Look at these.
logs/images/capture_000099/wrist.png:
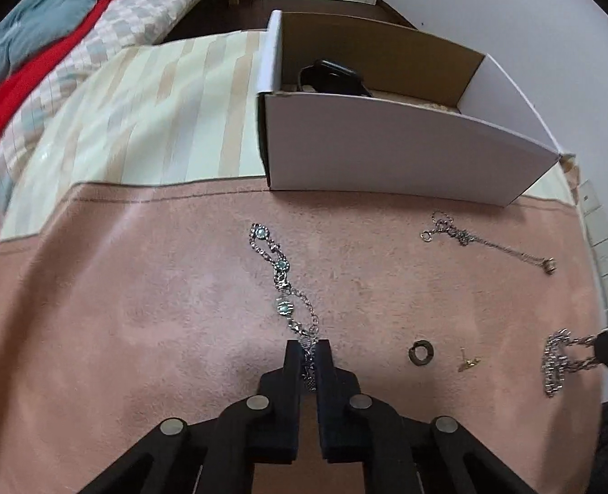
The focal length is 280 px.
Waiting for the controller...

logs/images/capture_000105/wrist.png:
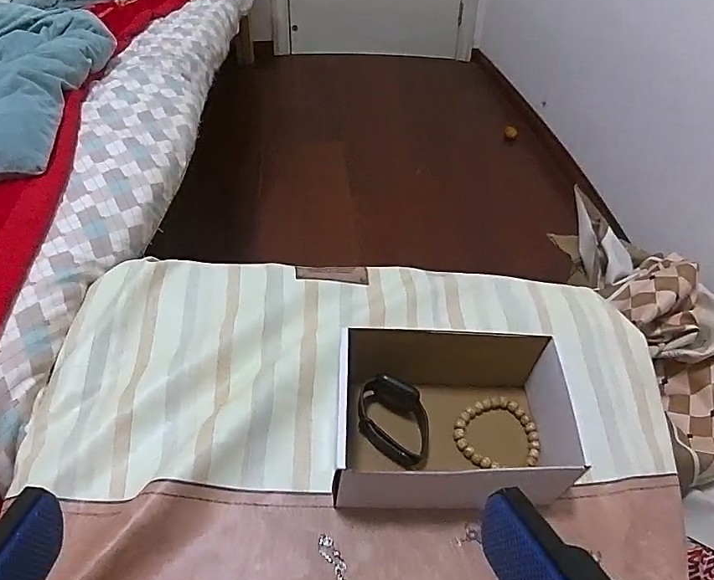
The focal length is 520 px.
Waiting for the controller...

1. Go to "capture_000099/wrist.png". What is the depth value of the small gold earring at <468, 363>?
126 mm
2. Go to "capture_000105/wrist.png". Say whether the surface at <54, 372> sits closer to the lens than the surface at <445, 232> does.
Yes
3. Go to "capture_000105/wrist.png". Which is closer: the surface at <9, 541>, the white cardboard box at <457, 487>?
The surface at <9, 541>
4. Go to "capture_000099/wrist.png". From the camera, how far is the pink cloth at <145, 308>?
127 mm
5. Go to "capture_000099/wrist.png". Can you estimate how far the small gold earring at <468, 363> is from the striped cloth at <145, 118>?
263 mm
